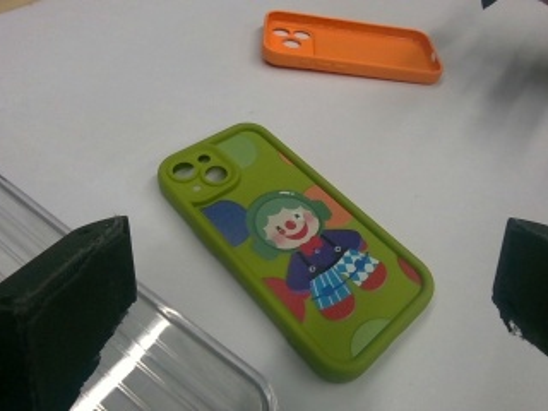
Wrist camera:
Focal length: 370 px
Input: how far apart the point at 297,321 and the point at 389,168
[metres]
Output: about 0.129 meters
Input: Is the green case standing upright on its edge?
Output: No, it's lying flat.
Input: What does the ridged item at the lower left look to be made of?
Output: It looks like clear plastic.
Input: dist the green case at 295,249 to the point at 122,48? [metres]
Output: about 0.232 meters
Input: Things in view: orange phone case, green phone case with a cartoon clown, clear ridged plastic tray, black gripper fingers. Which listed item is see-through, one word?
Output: Tray
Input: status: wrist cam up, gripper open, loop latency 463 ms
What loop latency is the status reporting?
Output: The loop latency is 463 ms.
